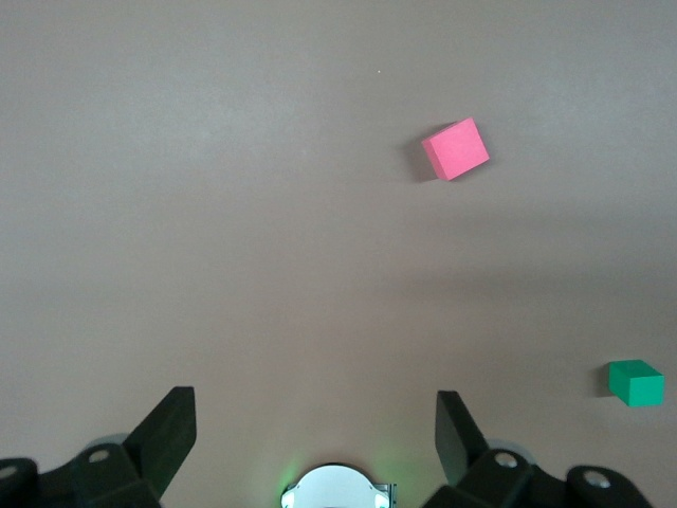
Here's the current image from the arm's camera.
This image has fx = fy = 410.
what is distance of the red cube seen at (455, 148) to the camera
52.7 centimeters

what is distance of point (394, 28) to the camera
54.9 centimeters

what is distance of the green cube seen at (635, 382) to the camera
60.2 centimeters

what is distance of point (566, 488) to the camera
10.1 centimeters

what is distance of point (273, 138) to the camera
58.6 centimeters

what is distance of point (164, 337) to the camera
66.3 centimeters

